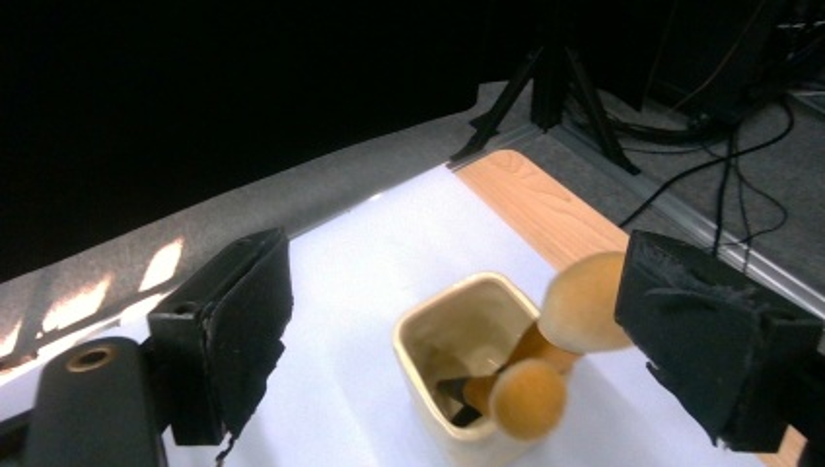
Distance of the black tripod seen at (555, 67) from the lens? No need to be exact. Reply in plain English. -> The depth is 1315mm.
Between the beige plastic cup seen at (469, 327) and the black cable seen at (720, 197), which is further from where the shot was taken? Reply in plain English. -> Probably the black cable.
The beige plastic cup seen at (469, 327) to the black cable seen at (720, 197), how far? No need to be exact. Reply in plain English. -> I'd say 1248mm.
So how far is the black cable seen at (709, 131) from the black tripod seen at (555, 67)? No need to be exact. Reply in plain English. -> 542mm or so.
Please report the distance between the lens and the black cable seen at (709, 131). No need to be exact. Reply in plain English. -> Somewhere near 1346mm.
